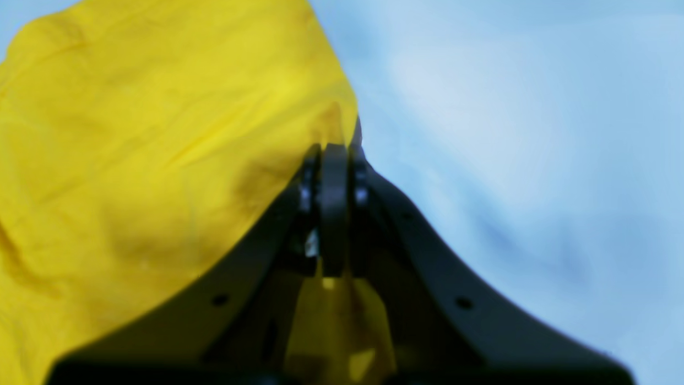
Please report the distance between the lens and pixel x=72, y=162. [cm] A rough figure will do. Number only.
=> 15
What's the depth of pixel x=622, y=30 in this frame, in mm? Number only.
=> 140
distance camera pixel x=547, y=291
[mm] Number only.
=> 137
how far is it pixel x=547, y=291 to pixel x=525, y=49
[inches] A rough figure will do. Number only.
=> 5
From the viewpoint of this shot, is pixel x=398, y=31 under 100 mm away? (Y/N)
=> N
